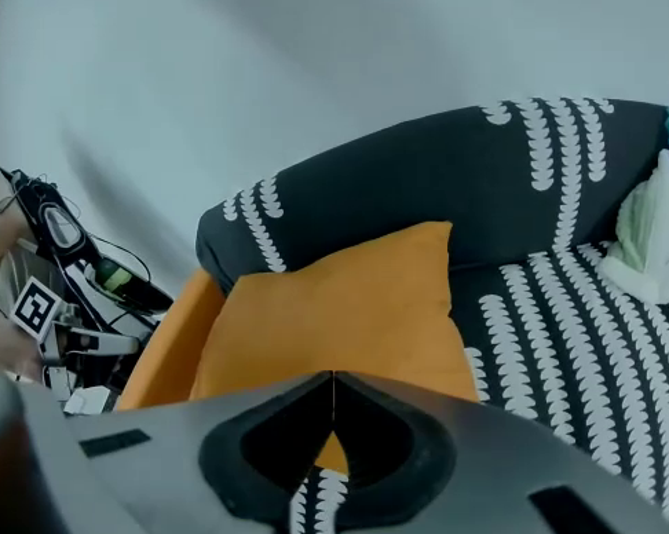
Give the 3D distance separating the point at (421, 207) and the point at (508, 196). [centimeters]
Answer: 15.5 centimeters
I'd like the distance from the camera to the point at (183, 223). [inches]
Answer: 23.6 inches
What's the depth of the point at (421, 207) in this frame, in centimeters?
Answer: 34.0 centimeters
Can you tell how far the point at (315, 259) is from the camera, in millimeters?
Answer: 463 millimeters
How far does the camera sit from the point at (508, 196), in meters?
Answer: 0.281 meters
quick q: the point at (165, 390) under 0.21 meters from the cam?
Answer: no
